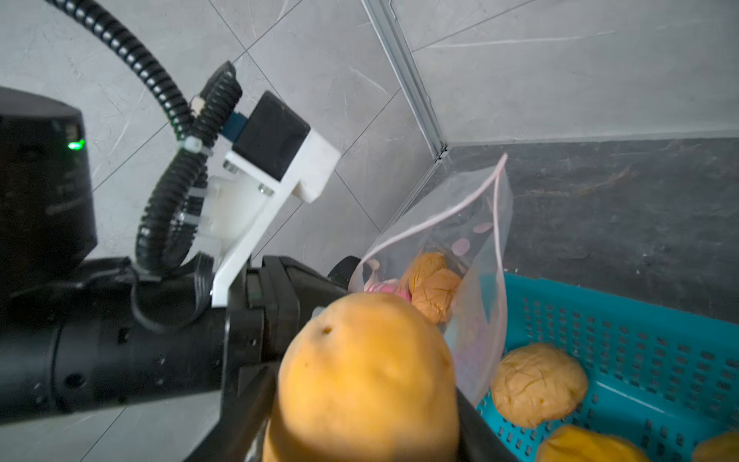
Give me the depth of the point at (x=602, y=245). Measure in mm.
Approximately 342 mm.
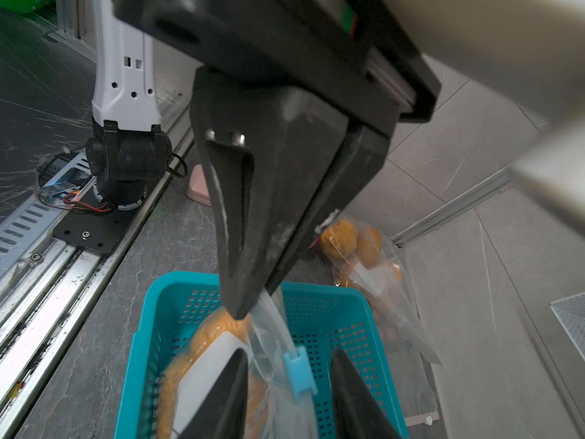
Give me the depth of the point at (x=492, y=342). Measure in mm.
Approximately 547 mm.
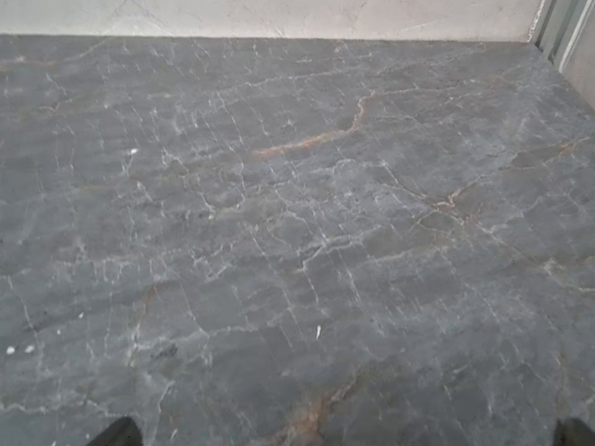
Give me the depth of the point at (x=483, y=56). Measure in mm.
Approximately 383 mm.
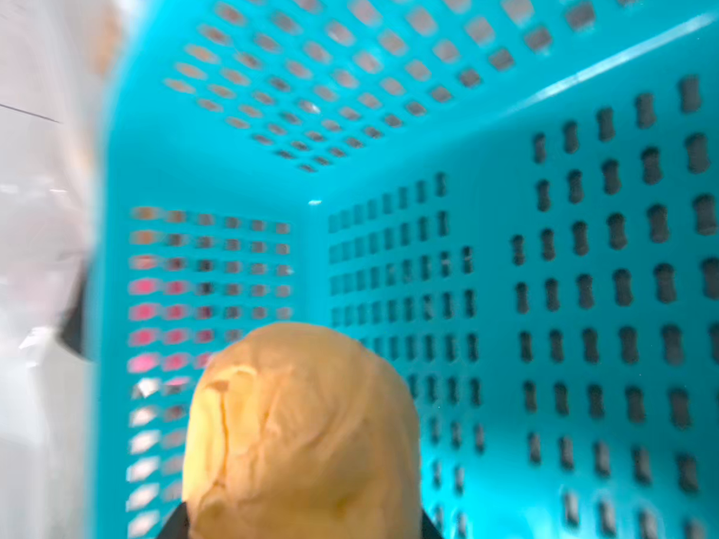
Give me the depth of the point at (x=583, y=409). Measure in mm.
Approximately 123 mm.
